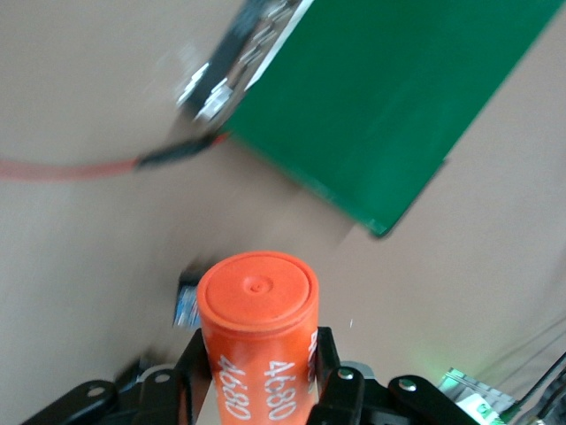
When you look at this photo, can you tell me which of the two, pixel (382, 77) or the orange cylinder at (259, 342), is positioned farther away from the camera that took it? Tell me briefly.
I think pixel (382, 77).
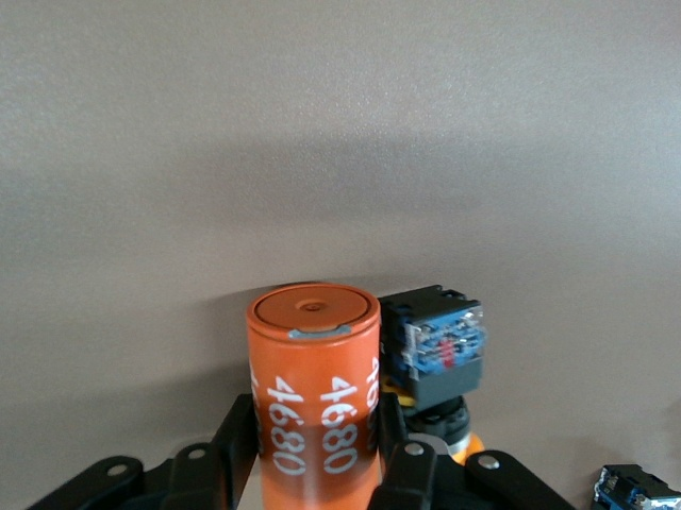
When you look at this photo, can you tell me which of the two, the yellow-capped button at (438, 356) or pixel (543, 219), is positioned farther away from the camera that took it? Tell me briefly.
I think pixel (543, 219).
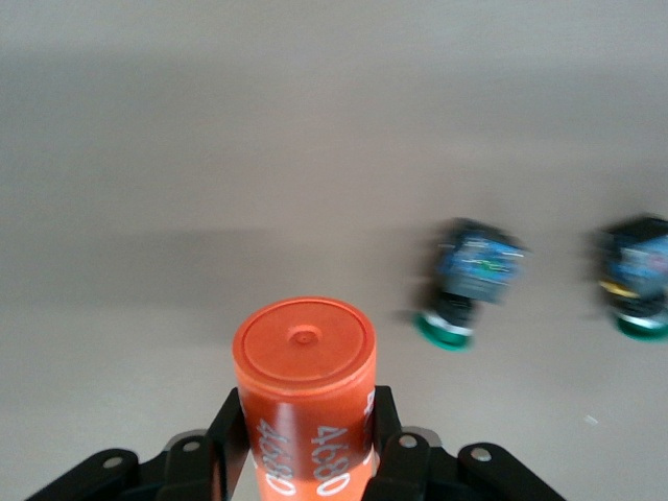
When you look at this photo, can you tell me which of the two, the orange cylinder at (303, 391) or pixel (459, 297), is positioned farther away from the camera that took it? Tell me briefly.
I think pixel (459, 297).
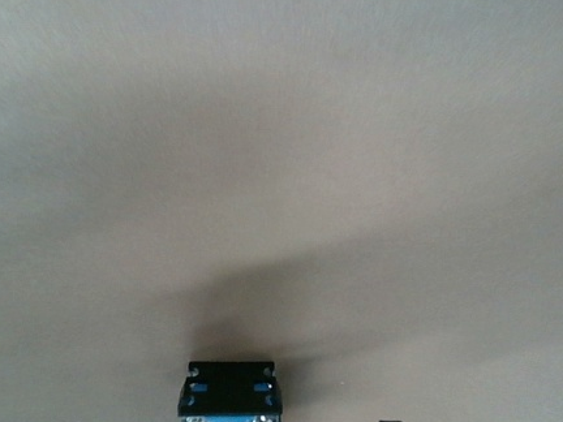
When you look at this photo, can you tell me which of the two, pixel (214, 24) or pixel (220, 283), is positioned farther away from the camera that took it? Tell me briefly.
I think pixel (220, 283).
